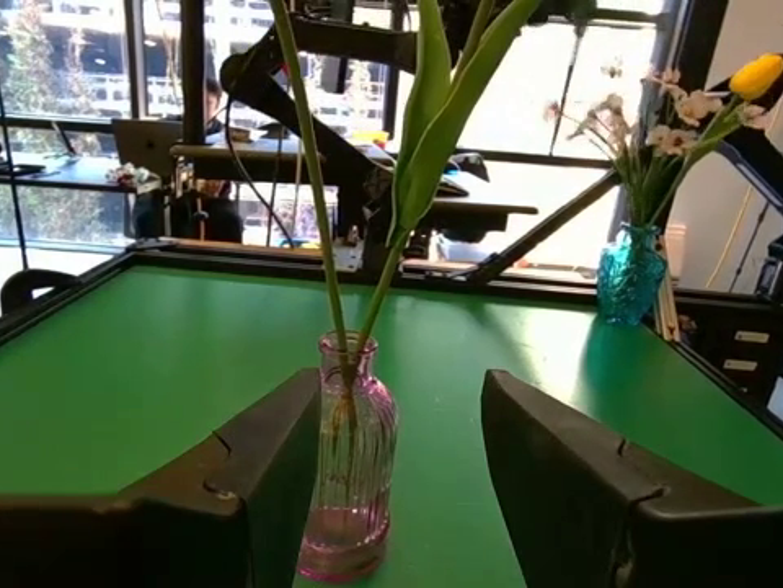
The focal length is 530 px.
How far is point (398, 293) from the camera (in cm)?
75.4
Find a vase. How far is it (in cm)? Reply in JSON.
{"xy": [633, 263], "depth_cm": 68.0}
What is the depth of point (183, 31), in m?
1.048
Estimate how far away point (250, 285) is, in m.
0.730
